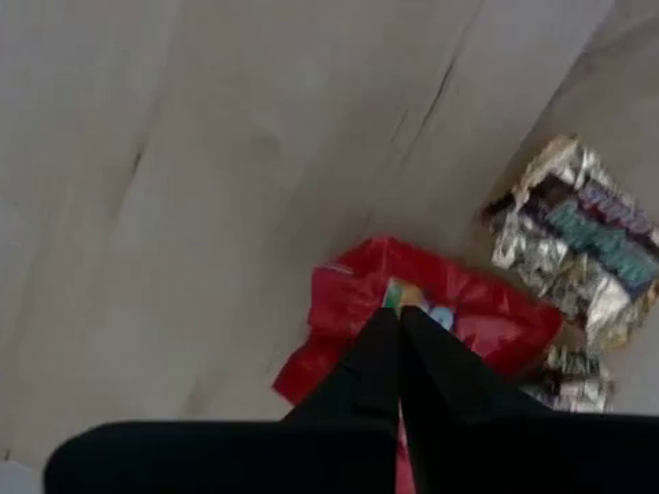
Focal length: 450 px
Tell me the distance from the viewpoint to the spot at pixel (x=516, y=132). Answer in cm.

The spot at pixel (x=516, y=132) sits about 11.4 centimeters away.

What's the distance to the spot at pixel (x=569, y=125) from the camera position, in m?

I'd say 0.112 meters.

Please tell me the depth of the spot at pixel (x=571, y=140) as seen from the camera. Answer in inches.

Maybe 4.4 inches.

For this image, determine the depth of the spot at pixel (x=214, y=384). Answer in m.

Approximately 0.148 meters.

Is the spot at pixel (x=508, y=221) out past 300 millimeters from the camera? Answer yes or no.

No

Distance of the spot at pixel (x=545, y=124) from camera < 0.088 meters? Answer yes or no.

No

